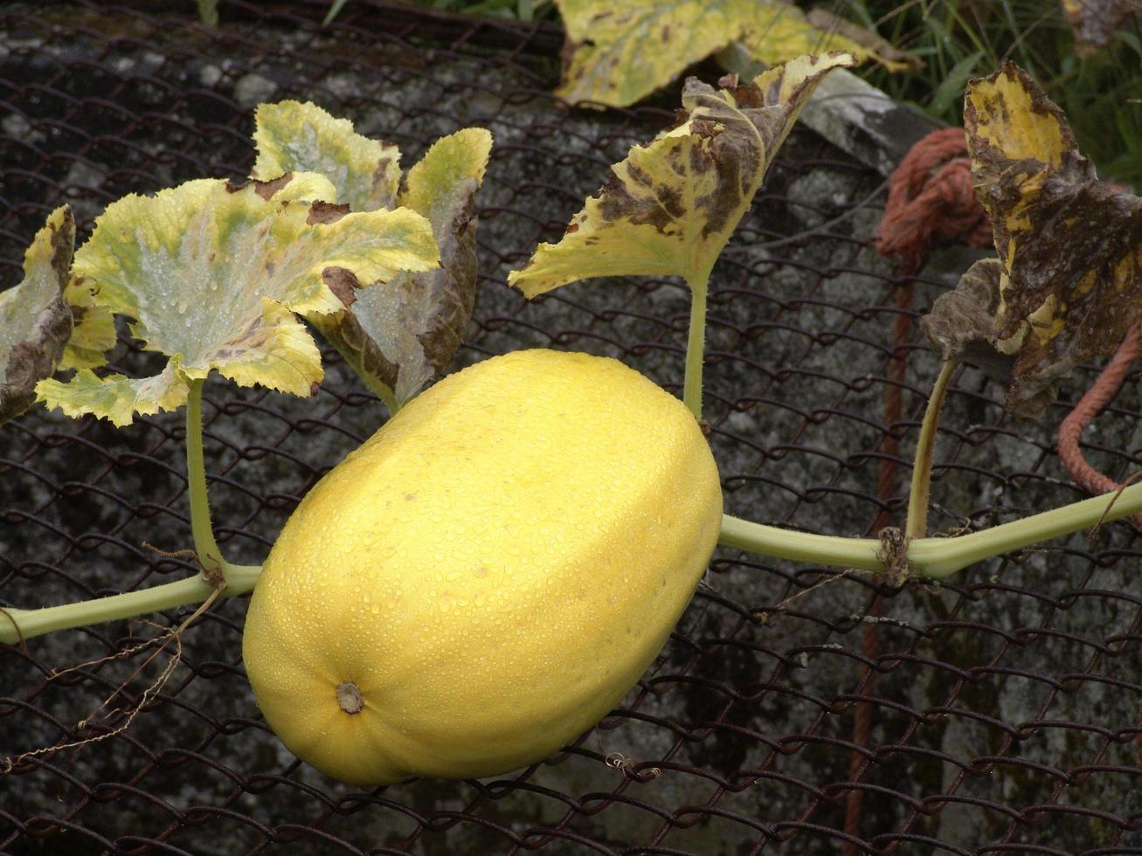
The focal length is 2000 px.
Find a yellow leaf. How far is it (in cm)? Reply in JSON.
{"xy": [683, 184], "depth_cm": 75.3}
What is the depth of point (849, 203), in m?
1.120
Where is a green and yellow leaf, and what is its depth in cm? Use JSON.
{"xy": [231, 282], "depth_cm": 73.1}
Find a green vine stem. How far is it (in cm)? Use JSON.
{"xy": [200, 483], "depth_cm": 73.3}
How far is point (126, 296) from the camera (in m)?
0.737
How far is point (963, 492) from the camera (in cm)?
107.9
